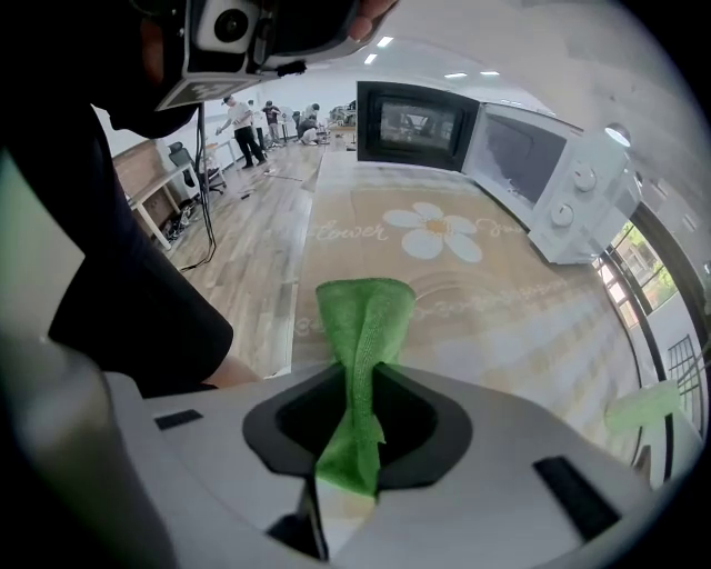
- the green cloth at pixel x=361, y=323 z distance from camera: 109 mm
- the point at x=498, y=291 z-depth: 192 mm
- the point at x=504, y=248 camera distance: 248 mm
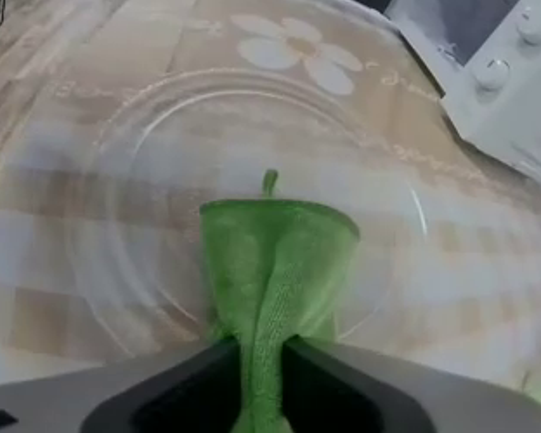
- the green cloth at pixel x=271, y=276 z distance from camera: 109 mm
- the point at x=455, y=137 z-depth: 315 mm
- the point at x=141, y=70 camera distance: 190 mm
